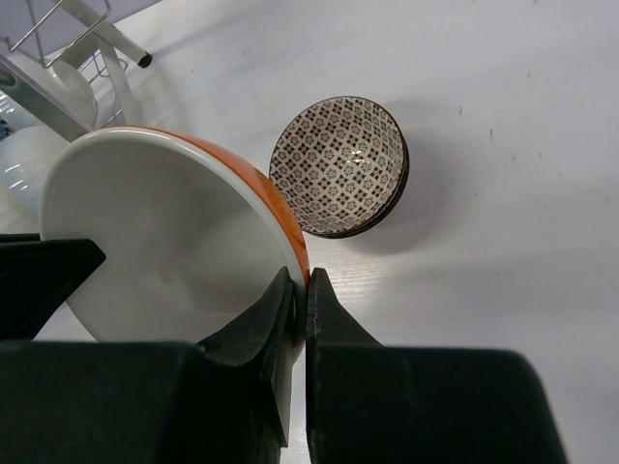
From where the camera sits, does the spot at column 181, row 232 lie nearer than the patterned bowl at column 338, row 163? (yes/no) yes
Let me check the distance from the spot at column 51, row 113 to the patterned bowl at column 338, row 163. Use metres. about 0.238 metres
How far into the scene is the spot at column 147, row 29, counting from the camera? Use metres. about 0.560 metres
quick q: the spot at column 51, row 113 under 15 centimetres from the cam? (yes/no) no
